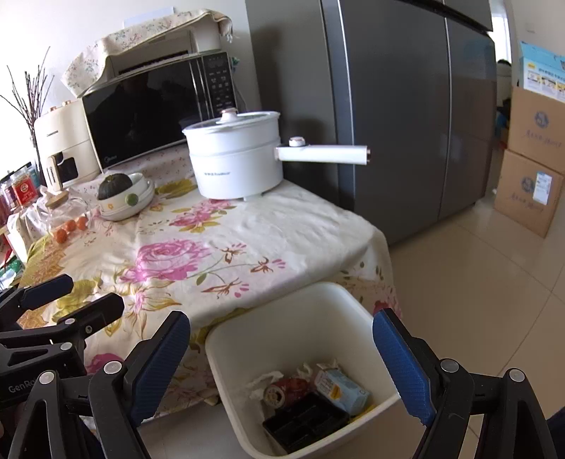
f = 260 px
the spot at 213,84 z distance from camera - 64.4 cm
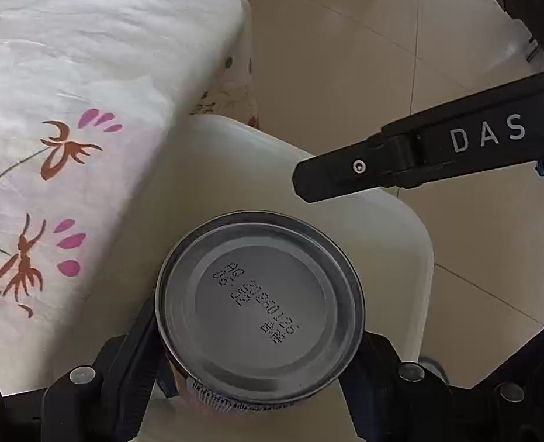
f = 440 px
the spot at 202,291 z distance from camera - 7.8 cm
